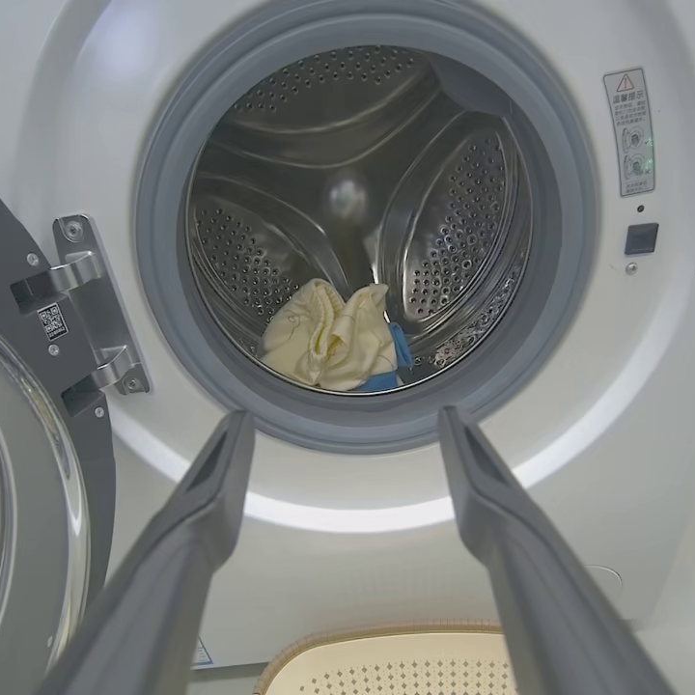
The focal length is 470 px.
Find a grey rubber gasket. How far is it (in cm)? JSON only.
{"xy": [381, 423], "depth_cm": 41.0}
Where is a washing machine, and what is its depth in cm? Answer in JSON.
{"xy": [94, 167], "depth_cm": 31.1}
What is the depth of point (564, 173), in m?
0.310
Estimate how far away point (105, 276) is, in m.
0.337
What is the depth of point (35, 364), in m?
0.268
